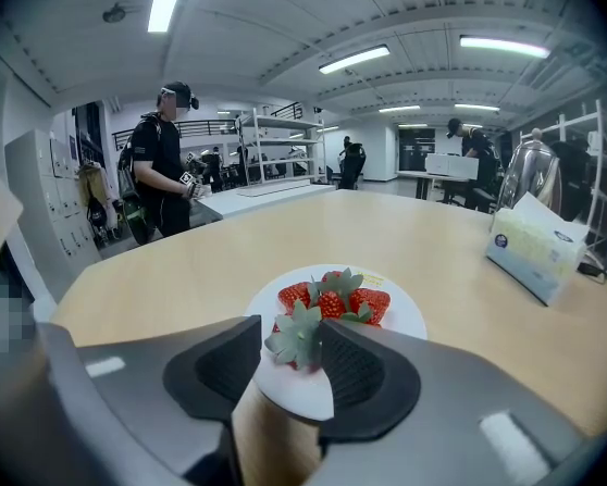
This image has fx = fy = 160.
1. Say the depth of the white plate located at [404, 310].
0.12m
2. Could you estimate how far the spot at pixel [298, 285] is from the camera?
0.14m
3. What depth would a depth sensor at the camera report for the spot at pixel [186, 149]?
5.42m
